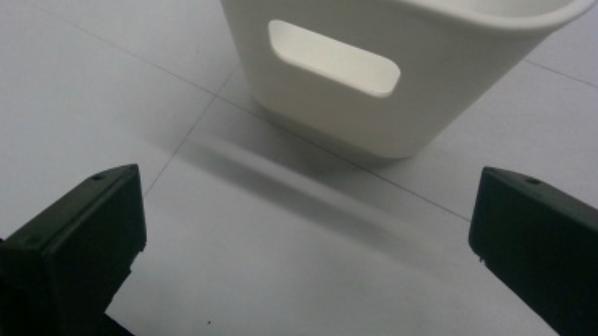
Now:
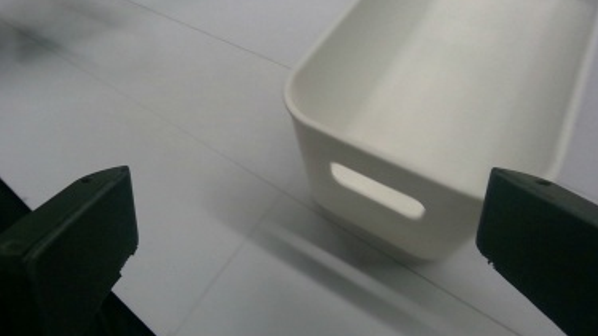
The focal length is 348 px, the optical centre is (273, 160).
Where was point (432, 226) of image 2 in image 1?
[408, 103]
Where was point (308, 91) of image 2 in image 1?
out of view
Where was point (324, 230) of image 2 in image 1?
[269, 136]
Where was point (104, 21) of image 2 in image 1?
out of view
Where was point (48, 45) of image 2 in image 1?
out of view
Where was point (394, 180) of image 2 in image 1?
[359, 27]
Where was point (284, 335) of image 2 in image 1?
[227, 263]
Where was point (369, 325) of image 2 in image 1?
[327, 241]
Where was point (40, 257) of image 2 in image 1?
on the gripper
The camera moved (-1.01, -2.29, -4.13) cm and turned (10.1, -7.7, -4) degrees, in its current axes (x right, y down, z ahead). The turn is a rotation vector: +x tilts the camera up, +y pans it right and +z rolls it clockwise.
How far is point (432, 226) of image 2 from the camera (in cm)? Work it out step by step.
Same point in image 1: (408, 103)
Lens distortion: small
Corrected for the turn = (408, 103) rotated by (-10.1, 7.7, 4) degrees = (465, 175)
Shift in y = 175 - 226 = -51 px
Pixels from centre = 175 - 160 = 15 px
Depth = (focal length · move down - pixels from centre · move ahead) / shift = (348 · (-2.29) - 15 · (-4.13)) / (-51) = (-796.92 - (-61.95)) / (-51) = -734.97 / (-51) = 14.4 cm
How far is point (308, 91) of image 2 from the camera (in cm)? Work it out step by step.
Same point in image 1: out of view, so can't triangulate
Depth by eye ≈ 16.1 cm
